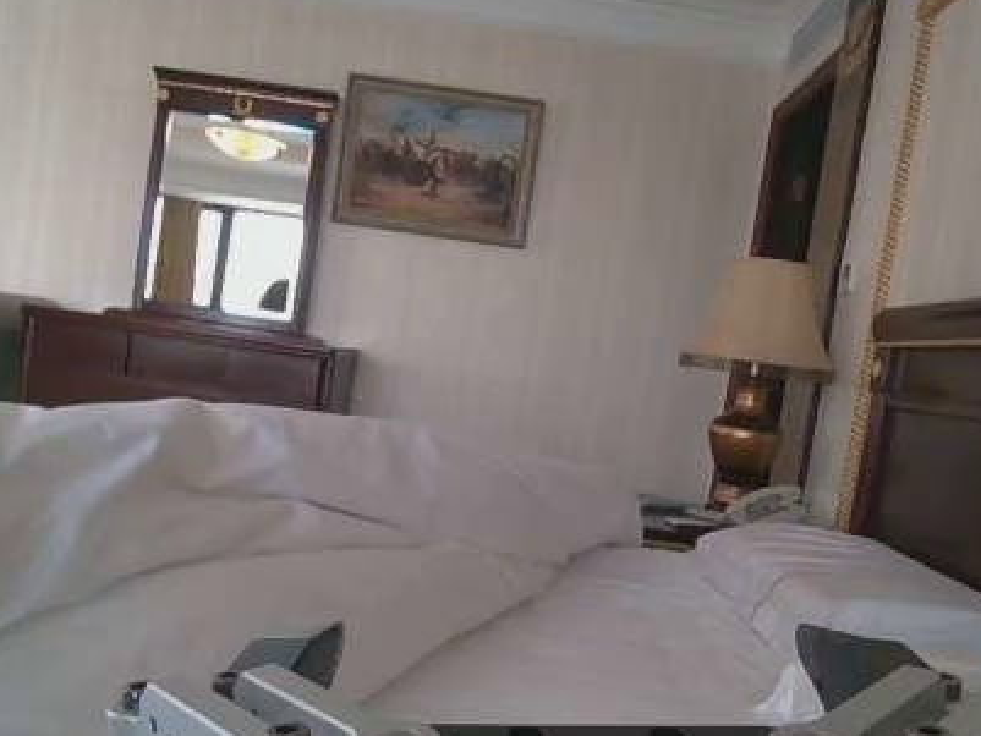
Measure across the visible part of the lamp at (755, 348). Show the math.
Physical size ≈ 54.4 cm
Opposite edges: (740, 261), (775, 456)
Size in pixels = √((775 − 740)² + (456 − 261)²) = 198 px
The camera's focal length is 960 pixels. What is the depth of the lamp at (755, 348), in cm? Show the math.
Distance from the camera = focal length × physical size / size in pixels = 960 × 54.4 / 198 = 263.8 cm
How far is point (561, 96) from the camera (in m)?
3.84
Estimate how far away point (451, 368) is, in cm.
391.5
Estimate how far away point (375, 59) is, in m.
3.82
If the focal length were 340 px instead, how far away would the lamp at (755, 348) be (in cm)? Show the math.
Distance from the camera = focal length × physical size / size in pixels = 340 × 54.4 / 198 = 93.4 cm
